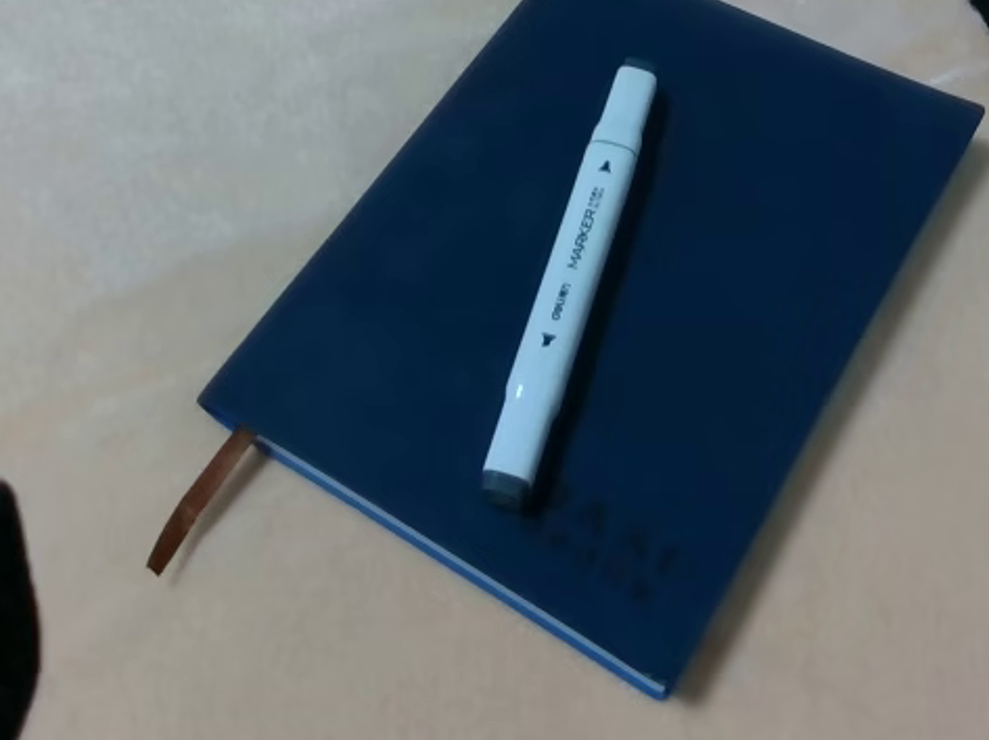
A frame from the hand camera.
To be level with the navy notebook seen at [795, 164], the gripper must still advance 272 mm.
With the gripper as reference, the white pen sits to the right.
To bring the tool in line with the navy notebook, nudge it right.
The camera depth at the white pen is 356 mm.
